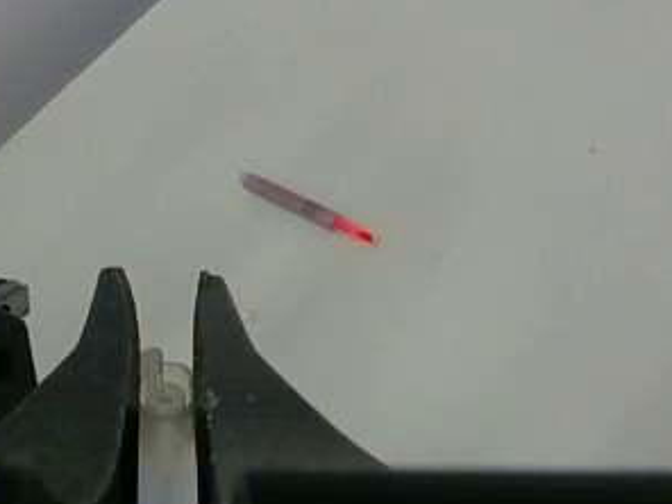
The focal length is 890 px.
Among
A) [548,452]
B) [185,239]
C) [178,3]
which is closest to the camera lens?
[548,452]

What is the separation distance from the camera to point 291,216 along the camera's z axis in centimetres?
55.8

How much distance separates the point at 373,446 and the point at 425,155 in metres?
0.184

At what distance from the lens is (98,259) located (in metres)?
0.585

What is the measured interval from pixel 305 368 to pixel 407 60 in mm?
229

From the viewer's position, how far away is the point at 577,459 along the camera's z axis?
43.5 cm

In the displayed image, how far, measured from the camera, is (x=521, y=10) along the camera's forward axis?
598mm

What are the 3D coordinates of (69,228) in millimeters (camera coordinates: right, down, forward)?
(-188, -16, 609)

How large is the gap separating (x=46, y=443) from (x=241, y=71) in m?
0.585

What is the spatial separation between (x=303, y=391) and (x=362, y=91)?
0.705ft

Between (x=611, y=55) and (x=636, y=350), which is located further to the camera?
(x=611, y=55)

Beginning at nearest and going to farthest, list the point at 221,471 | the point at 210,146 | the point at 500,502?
the point at 500,502, the point at 221,471, the point at 210,146

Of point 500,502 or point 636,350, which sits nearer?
point 500,502

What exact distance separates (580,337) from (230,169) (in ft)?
0.813

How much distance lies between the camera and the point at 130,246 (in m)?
0.583

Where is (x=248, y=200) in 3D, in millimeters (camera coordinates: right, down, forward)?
(-57, -33, 575)

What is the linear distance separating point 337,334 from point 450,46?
218mm

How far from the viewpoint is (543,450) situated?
441 mm

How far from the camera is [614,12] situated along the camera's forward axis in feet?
1.882

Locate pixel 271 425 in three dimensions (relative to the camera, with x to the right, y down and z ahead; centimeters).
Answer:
(-0.7, 1.7, 8.9)

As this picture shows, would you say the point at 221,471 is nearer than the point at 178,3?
Yes

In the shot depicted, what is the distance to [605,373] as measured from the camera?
0.453 m

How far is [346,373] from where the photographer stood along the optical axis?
1.609 ft
